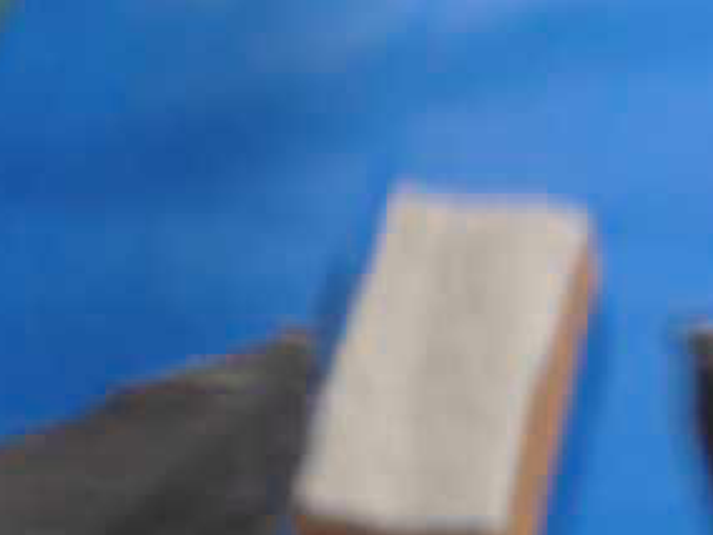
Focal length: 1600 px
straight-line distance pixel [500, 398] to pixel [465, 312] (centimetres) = 3
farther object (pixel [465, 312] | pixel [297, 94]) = pixel [297, 94]
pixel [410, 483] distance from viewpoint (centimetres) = 37
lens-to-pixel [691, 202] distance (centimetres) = 46
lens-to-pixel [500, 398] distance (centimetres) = 39
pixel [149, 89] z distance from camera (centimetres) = 55
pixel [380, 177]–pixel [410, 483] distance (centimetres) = 15
